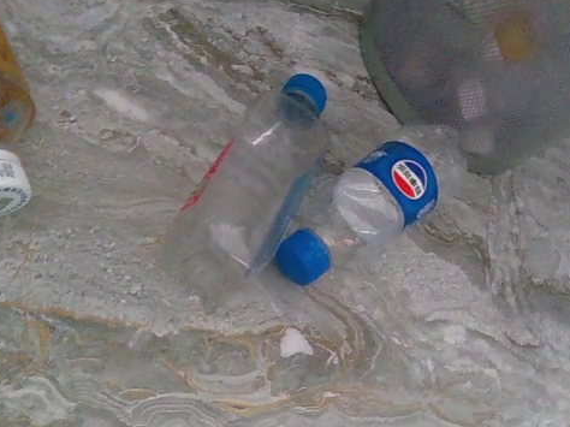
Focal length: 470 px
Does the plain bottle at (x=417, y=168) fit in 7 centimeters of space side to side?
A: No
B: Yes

B: Yes

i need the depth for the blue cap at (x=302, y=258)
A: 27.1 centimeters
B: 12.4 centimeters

A: 27.1 centimeters

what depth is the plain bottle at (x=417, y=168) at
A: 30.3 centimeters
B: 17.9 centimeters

A: 30.3 centimeters

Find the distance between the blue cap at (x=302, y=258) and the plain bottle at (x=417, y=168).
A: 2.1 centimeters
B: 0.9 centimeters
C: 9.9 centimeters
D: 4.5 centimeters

C: 9.9 centimeters

